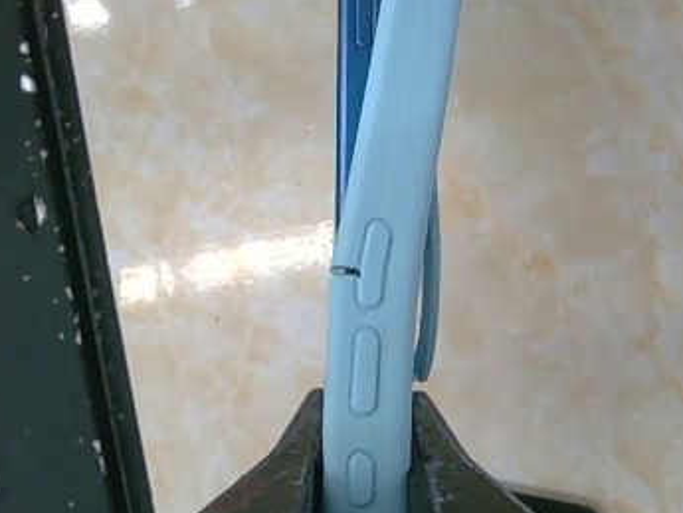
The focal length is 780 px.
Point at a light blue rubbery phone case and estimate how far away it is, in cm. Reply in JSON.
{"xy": [381, 242], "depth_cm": 10.5}
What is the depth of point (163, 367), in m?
0.385
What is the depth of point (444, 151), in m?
0.369
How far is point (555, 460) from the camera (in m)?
0.366
